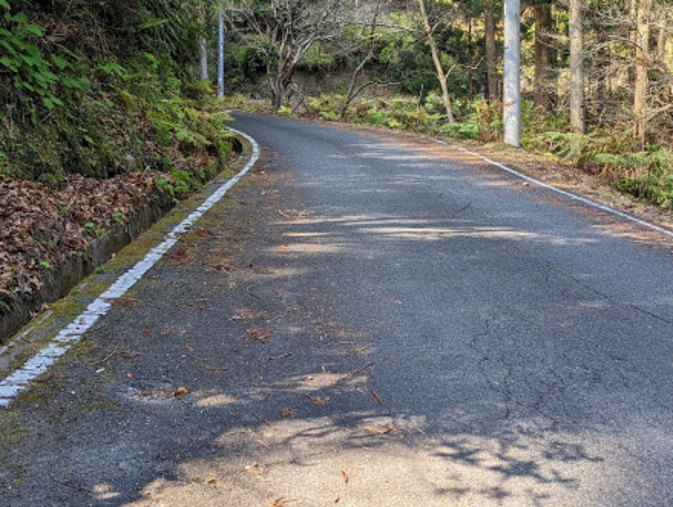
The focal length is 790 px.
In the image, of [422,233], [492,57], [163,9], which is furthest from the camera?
[492,57]

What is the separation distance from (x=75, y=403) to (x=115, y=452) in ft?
2.03

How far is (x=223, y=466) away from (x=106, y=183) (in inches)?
231

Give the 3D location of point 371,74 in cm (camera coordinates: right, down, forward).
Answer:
(194, -992, 4284)

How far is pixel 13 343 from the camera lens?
5051 millimetres

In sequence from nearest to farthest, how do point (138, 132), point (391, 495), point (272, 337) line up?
1. point (391, 495)
2. point (272, 337)
3. point (138, 132)

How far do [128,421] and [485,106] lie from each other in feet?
70.0

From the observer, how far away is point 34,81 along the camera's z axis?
8.24 meters

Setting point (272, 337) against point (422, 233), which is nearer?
point (272, 337)

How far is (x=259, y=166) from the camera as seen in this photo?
14.9m

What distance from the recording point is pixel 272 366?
4.69m

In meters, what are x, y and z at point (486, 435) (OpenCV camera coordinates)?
(0.71, 0.85, 3.87)

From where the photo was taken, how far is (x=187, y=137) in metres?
12.6

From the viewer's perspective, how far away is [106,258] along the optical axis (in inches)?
287

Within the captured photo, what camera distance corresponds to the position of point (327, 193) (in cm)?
1117

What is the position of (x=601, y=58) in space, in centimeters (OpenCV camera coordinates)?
(753, -555, 2209)

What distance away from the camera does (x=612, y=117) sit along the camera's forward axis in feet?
78.8

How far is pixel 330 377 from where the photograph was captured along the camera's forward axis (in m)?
4.54

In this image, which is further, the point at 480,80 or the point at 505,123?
the point at 480,80

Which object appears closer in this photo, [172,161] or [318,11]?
[172,161]

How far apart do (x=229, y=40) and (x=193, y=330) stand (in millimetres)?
40606

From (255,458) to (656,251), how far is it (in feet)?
19.0

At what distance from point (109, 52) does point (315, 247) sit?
5242mm
